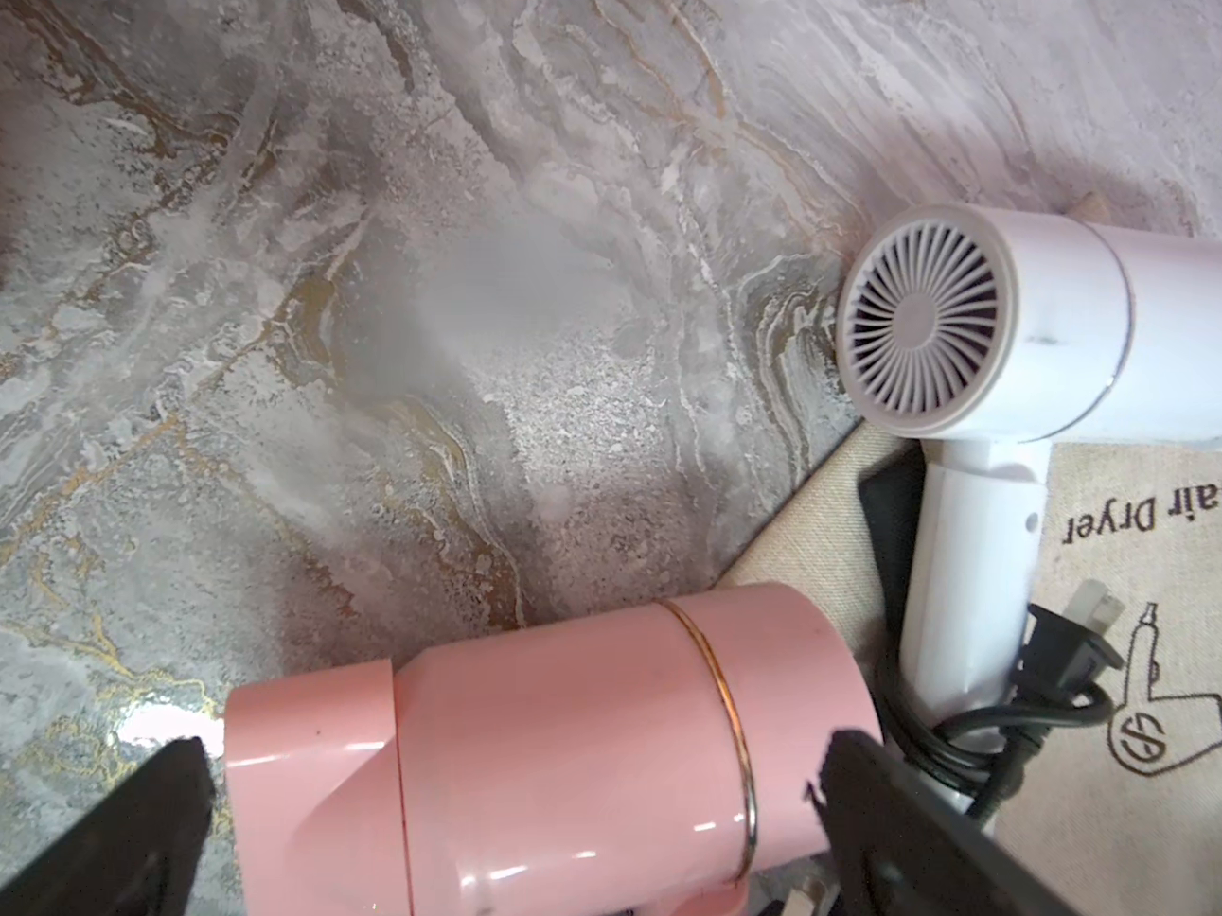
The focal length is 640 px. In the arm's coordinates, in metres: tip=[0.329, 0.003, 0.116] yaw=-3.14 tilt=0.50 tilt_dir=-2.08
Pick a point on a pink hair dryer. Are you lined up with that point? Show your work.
Pink hair dryer: pixel (573, 770)
Spot straight below the gripper: (430, 567)
Offset right in the image: about 0.025 m
Offset up in the image: about -0.030 m
Image right, in the arm's axes = (cos(yaw), sin(yaw)) = (cos(-3.14), sin(-3.14)) = (-1.000, -0.002)
Image up, in the arm's axes = (-sin(yaw), cos(yaw)) = (0.002, -1.000)
Move = offset right * image right + offset up * image up = 0.025 * (-1.000, -0.002) + (-0.030) * (0.002, -1.000) = (-0.025, 0.030) m
Target = tip + move = (0.329, 0.003) + (-0.025, 0.030) = (0.304, 0.033) m
Distance to move = sqrt((-0.025)^2 + 0.030^2) = 0.039 m
Lined up (within 0.02 m)? 0.039 >= 0.02, so no
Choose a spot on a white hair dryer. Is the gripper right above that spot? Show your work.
White hair dryer: pixel (1021, 328)
Spot straight below the gripper: (430, 567)
Offset right in the image: about 0.143 m
Offset up in the image: about 0.066 m
Image right, in the arm's axes = (cos(yaw), sin(yaw)) = (cos(-3.14), sin(-3.14)) = (-1.000, -0.002)
Image up, in the arm's axes = (-sin(yaw), cos(yaw)) = (0.002, -1.000)
Move = offset right * image right + offset up * image up = 0.143 * (-1.000, -0.002) + 0.066 * (0.002, -1.000) = (-0.143, -0.066) m
Target = tip + move = (0.329, 0.003) + (-0.143, -0.066) = (0.186, -0.063) m
Distance to move = sqrt((-0.143)^2 + (-0.066)^2) = 0.157 m
Lined up (within 0.02 m)? 0.157 >= 0.02, so no
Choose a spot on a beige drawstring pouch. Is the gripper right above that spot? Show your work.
Beige drawstring pouch: pixel (1160, 809)
Spot straight below the gripper: (430, 567)
Offset right in the image: about 0.285 m
Offset up in the image: about -0.106 m
Image right, in the arm's axes = (cos(yaw), sin(yaw)) = (cos(-3.14), sin(-3.14)) = (-1.000, -0.002)
Image up, in the arm's axes = (-sin(yaw), cos(yaw)) = (0.002, -1.000)
Move = offset right * image right + offset up * image up = 0.285 * (-1.000, -0.002) + (-0.106) * (0.002, -1.000) = (-0.285, 0.105) m
Target = tip + move = (0.329, 0.003) + (-0.285, 0.105) = (0.044, 0.108) m
Distance to move = sqrt((-0.285)^2 + 0.105^2) = 0.304 m
Lined up (within 0.02 m)? 0.304 >= 0.02, so no
